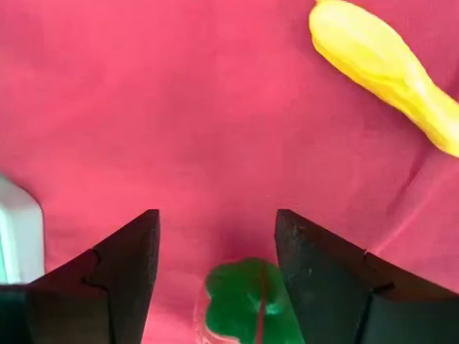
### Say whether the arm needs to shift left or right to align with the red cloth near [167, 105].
left

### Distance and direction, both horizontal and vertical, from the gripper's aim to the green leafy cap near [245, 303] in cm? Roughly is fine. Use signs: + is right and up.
[1, -2]

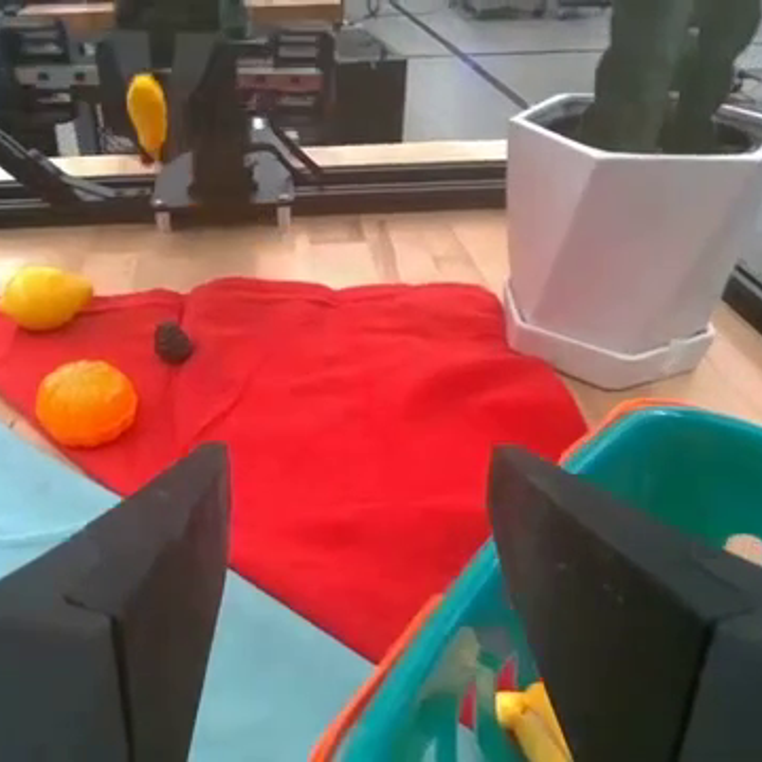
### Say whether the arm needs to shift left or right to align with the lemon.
left

